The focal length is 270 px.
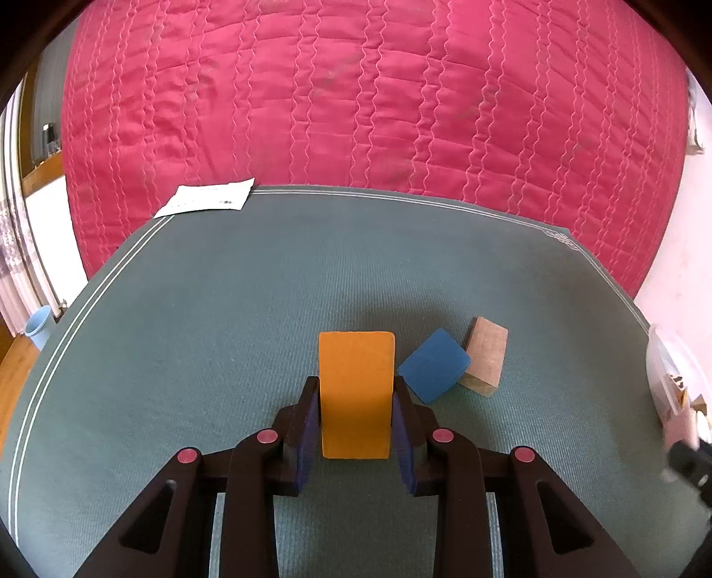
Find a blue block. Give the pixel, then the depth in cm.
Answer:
(434,365), 15.7 cm

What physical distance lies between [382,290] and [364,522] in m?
0.175

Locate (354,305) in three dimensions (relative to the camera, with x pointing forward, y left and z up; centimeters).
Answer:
(21.2, 0.3, 0.6)

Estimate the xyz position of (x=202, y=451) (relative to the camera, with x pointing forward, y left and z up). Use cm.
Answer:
(11.5, 8.2, -7.3)

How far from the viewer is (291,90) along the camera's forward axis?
1.026 feet

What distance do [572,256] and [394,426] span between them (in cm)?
46.2

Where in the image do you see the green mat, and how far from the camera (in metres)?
[178,334], 0.170 metres

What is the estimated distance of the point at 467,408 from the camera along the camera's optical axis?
0.153 meters

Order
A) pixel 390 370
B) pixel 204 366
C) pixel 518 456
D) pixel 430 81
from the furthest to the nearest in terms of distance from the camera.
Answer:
pixel 430 81, pixel 204 366, pixel 390 370, pixel 518 456

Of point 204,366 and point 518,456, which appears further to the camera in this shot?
point 204,366

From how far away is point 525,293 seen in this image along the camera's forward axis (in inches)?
10.03

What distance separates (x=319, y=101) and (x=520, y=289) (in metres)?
0.389

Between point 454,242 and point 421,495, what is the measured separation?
11.81 inches

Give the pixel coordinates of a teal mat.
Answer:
(178,356)

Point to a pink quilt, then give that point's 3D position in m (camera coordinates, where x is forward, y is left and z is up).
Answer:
[356, 89], at (0.319, 0.002, 0.342)

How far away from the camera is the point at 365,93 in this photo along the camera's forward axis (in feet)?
1.061

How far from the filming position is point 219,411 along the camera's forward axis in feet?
0.441

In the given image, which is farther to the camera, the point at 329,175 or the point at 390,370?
the point at 329,175

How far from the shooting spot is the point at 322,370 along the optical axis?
0.105m

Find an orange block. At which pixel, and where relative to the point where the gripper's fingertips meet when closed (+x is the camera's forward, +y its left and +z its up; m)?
[356,391], offset (-0.025, 0.000, 0.003)

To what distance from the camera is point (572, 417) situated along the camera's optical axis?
0.146 meters

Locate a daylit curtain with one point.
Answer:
[14,267]

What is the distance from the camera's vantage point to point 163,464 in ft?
0.337
